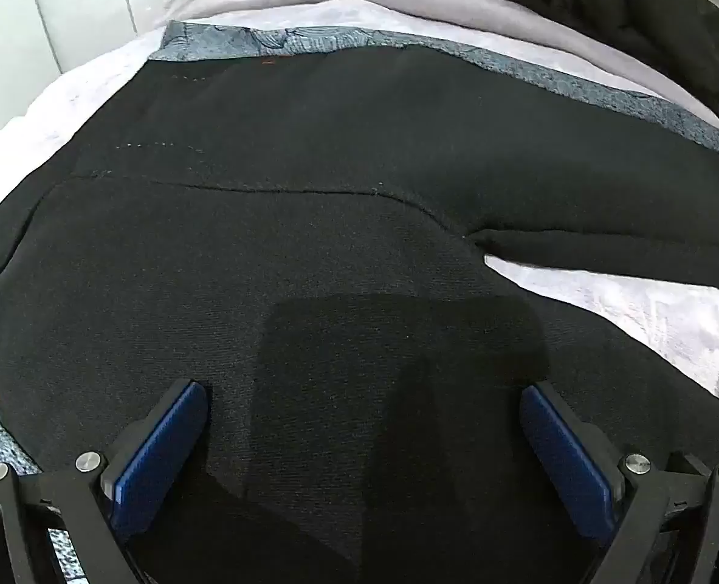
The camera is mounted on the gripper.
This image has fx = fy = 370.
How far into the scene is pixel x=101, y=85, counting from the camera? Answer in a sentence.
From the lens, pixel x=101, y=85 is about 0.256 meters away.
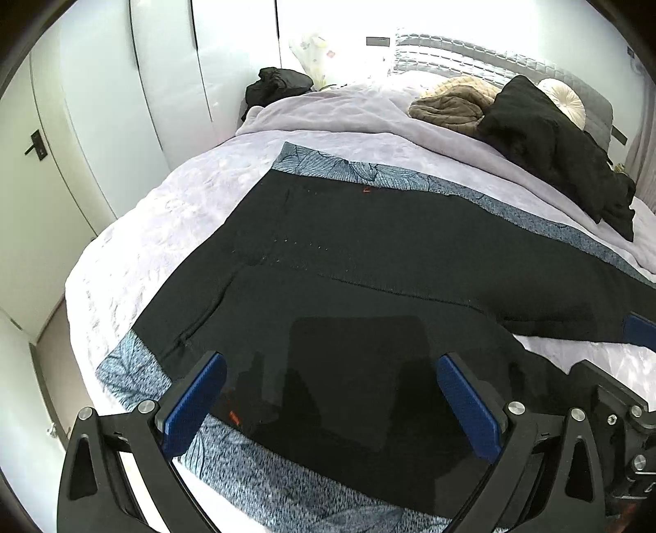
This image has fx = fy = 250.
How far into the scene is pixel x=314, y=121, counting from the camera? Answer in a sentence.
From the lens, pixel x=314, y=121 is about 0.444 meters away.
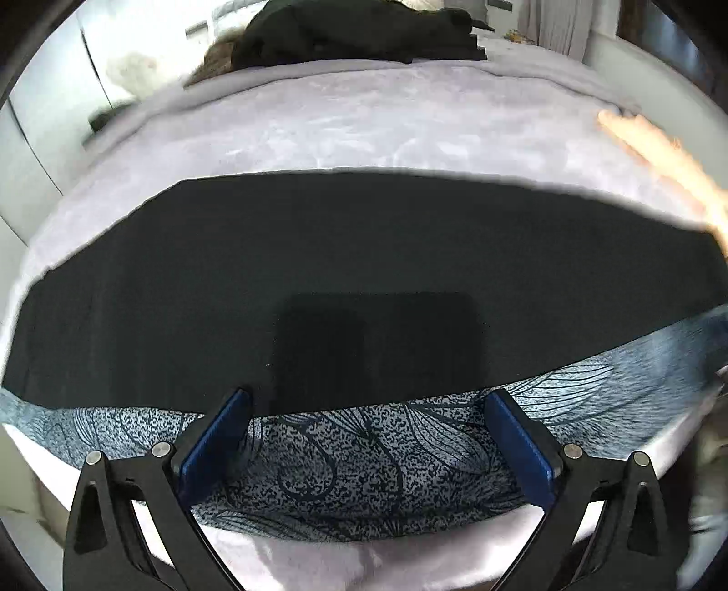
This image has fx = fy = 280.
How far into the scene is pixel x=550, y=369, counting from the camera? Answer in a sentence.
From the lens, pixel x=550, y=369 is about 0.130 meters away.
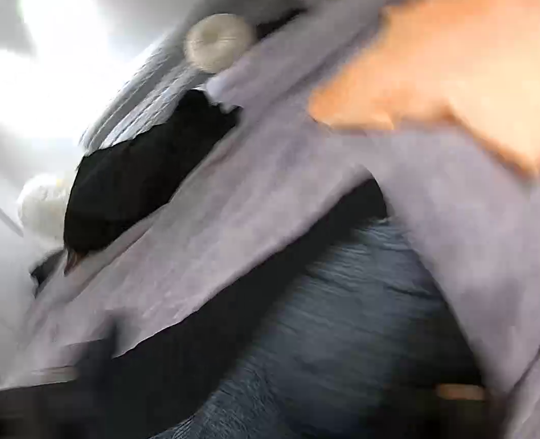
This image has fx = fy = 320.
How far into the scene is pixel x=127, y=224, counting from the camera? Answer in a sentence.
From the lens, pixel x=127, y=224 is about 0.580 meters away.
